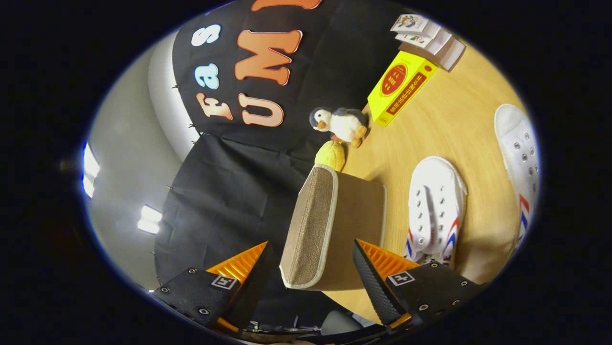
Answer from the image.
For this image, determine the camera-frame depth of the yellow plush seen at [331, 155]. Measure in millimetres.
604 mm
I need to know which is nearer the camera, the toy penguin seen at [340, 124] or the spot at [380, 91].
the spot at [380, 91]
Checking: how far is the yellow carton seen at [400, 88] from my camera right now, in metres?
0.262 m
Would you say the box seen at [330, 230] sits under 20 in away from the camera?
yep
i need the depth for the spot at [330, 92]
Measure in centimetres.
61.9 cm
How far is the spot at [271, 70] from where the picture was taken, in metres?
0.535 m
